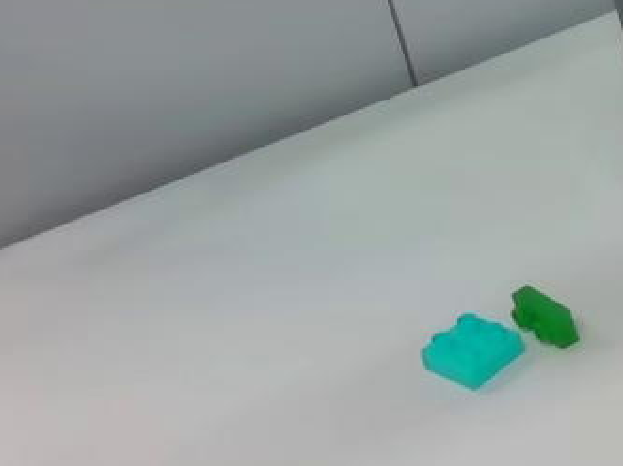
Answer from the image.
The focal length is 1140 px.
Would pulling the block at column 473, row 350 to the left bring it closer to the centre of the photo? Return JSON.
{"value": "yes"}

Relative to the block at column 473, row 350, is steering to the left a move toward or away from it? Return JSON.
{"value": "away from"}

